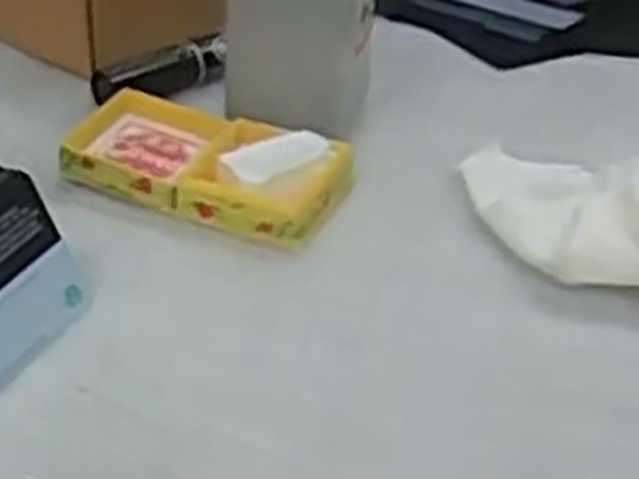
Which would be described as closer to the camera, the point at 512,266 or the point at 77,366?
the point at 77,366

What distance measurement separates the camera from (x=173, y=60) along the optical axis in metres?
0.555

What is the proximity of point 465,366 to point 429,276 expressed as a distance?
0.046 metres

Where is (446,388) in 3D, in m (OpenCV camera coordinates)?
(0.041, 0.049, 0.405)

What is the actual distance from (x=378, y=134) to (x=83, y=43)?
14.0cm

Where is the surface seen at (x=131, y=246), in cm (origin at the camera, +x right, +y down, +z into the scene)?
(-7.2, 0.2, 46.6)

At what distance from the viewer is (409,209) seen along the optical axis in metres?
0.485

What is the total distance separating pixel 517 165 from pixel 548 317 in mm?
97

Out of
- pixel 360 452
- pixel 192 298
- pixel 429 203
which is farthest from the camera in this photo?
pixel 429 203

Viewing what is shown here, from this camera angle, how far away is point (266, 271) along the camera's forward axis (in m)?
0.453

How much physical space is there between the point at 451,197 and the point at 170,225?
0.111 m

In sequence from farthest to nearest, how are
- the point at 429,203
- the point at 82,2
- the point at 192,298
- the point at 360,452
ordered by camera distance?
the point at 82,2 → the point at 429,203 → the point at 192,298 → the point at 360,452

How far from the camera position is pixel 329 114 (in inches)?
21.11

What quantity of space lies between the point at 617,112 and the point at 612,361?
16.5 cm

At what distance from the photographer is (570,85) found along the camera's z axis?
0.571 m

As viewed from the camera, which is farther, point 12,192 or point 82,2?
point 82,2

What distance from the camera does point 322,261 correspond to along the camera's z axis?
1.488 ft

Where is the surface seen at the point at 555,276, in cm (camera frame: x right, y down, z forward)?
(8.3, 1.4, 44.9)

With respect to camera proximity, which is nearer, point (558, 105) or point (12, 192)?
point (12, 192)

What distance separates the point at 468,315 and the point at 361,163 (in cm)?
10.3

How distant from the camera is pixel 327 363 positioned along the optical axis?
414 millimetres

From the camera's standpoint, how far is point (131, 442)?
37.6 cm

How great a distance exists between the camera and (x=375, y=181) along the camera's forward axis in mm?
502
